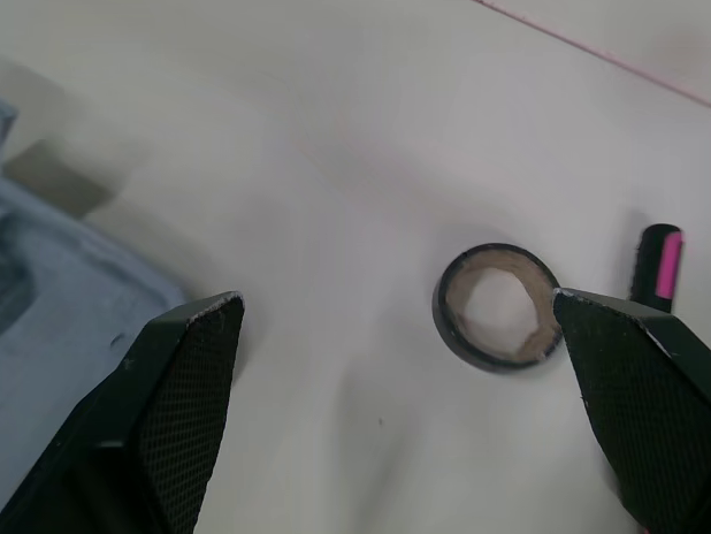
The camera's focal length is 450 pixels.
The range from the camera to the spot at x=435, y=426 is 0.14m.
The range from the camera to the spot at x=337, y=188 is 0.17m.
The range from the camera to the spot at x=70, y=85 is 0.17m.
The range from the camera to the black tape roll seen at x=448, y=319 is 0.15m.
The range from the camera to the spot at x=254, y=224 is 0.16m.
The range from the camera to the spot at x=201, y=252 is 0.15m.
